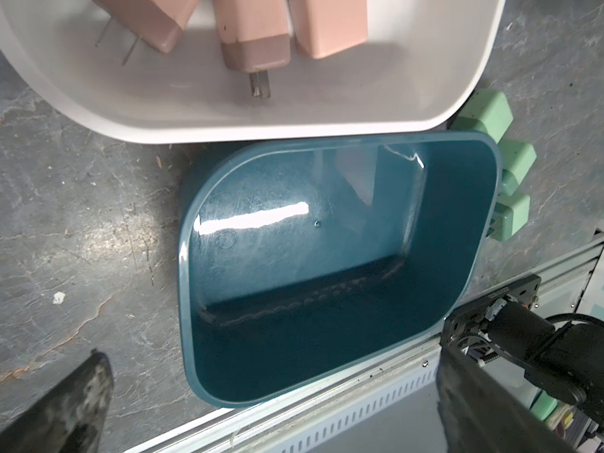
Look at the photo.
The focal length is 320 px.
### left or right for the dark teal storage box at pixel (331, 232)
right

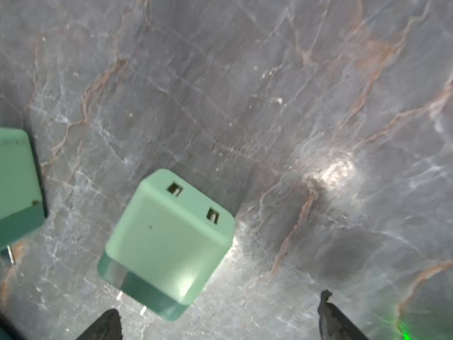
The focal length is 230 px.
### left or right for the mint green plug at pixel (170, 241)
left

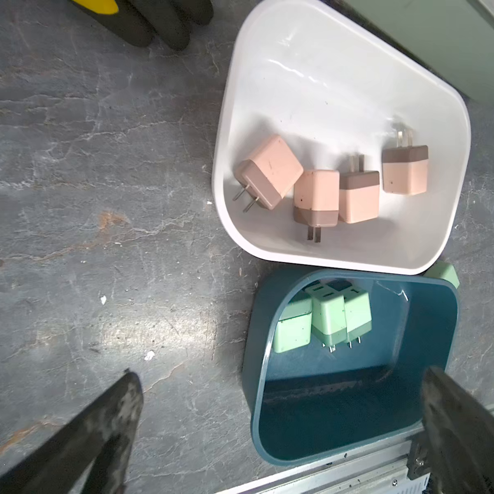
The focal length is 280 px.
### left or right for the dark teal storage box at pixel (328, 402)
right

